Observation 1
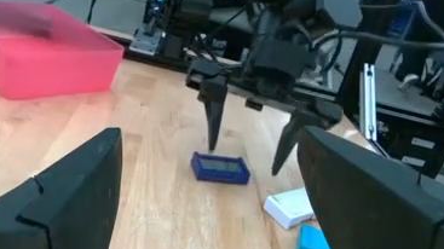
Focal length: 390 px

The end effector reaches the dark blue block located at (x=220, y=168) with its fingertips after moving 4.3 centimeters right, 19.8 centimeters down and 28.2 centimeters forward.
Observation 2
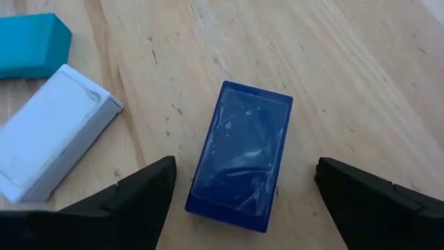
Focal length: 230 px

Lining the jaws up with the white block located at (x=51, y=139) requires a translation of 9.0 centimeters left and 1.4 centimeters up.
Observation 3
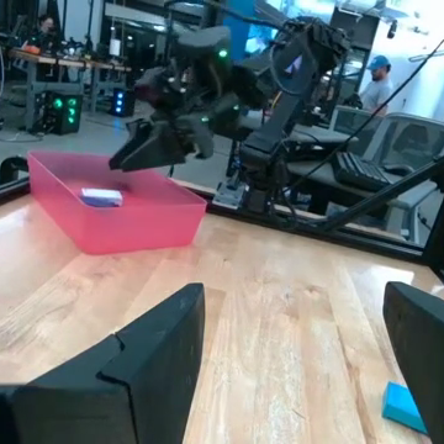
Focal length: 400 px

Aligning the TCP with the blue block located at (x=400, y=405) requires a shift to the right.
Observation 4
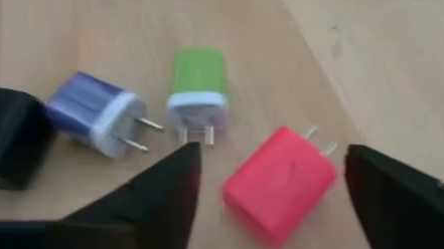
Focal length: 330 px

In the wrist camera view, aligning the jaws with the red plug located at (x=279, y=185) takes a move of 0.5 centimeters right and 2.1 centimeters down.
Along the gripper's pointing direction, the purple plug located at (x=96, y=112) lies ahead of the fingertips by 3.8 centimeters.
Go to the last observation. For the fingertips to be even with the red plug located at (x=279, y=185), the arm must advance 1.1 centimeters.
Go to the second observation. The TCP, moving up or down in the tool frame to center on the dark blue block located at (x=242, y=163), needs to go 0.8 centimeters up.
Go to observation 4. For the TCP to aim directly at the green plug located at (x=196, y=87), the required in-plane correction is 3.1 centimeters left and 0.6 centimeters up.
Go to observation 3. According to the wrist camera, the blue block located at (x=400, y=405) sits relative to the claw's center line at 21.5 centimeters down.
